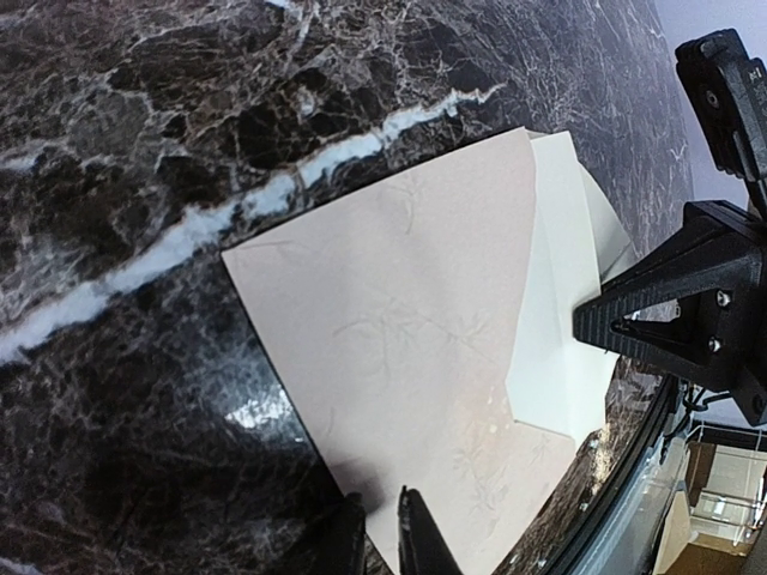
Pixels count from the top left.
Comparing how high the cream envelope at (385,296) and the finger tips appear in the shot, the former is higher.
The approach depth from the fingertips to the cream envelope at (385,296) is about 2.5 centimeters.
